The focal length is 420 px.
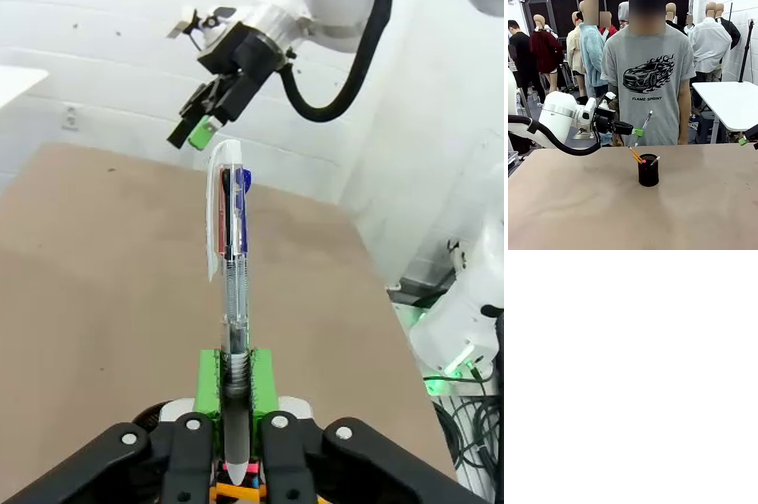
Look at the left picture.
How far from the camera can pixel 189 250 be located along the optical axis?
0.553 m

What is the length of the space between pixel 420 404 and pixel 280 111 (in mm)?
1363

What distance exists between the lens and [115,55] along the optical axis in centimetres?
143.6

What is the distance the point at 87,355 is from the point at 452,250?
2.022 m

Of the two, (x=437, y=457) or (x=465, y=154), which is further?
(x=465, y=154)

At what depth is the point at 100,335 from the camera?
397mm

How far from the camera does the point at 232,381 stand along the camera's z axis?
0.139 m

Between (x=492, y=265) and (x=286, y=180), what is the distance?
4.002 feet

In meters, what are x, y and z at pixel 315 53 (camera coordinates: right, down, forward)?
(0.254, -0.761, 1.469)

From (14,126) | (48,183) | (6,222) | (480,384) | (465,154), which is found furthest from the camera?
(465,154)

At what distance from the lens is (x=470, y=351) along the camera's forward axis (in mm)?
666

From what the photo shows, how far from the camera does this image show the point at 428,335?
71.6 cm

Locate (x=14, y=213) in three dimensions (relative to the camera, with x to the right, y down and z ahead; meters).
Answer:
(-0.321, -0.054, 0.500)

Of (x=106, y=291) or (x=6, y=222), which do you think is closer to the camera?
(x=106, y=291)

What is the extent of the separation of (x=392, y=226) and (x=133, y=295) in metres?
1.664

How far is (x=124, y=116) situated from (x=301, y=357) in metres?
1.428

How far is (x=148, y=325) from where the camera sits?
428 millimetres

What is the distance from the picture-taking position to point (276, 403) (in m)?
0.120

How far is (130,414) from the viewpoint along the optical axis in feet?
1.110

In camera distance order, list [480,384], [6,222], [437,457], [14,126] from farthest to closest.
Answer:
1. [14,126]
2. [480,384]
3. [6,222]
4. [437,457]

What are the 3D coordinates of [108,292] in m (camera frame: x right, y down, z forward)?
(-0.160, 0.046, 0.447)

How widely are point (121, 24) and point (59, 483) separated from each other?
5.390 ft
